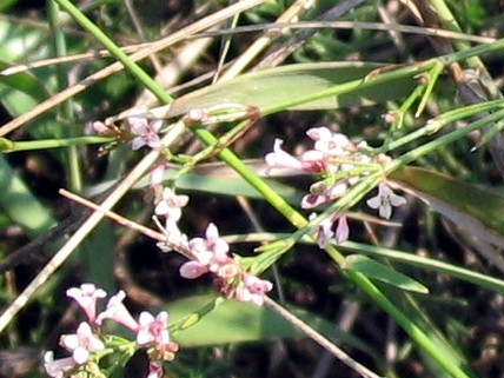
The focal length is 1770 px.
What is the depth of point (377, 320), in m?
0.316
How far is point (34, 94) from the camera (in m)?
0.291
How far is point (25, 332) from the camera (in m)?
0.328
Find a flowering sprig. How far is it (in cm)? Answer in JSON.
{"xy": [333, 177], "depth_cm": 21.5}
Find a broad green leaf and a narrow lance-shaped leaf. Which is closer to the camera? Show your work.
Broad green leaf: at (293, 90), depth ≈ 25.8 cm
Narrow lance-shaped leaf: at (383, 273), depth ≈ 23.2 cm
Comparison: 23.2 < 25.8
Closer: narrow lance-shaped leaf
